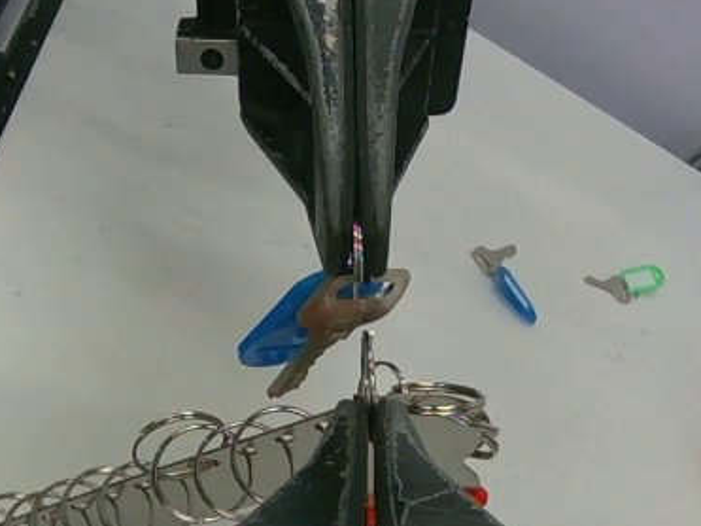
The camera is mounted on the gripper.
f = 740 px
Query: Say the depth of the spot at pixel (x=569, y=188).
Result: 66.4cm
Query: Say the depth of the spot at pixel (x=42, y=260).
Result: 36.2cm
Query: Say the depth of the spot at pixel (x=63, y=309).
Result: 35.3cm
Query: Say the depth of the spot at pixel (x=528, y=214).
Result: 60.6cm
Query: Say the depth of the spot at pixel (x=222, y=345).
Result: 38.6cm
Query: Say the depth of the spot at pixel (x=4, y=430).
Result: 30.9cm
